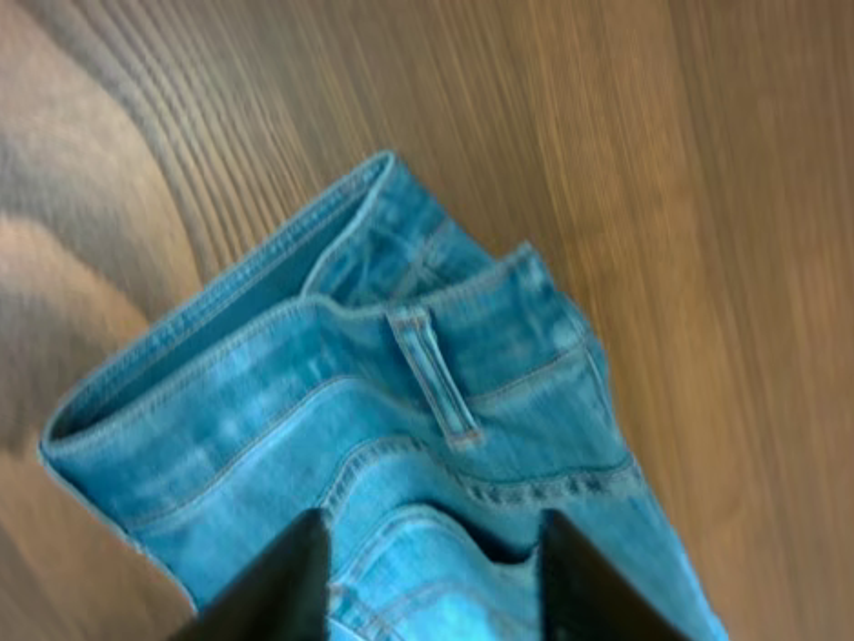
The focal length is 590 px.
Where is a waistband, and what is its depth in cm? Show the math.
Position in the image: (281, 334)
Opposite edges: (100, 508), (478, 248)
Size in the image = √((478 - 100)² + (508 - 248)²) = 459 px
Real size ≈ 19.1 cm
Distance = focal length · real size / size in the image = 590 · 19.1 / 459 = 24.6 cm
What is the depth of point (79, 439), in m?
0.215
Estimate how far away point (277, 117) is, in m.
0.234
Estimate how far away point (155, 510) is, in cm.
22.9
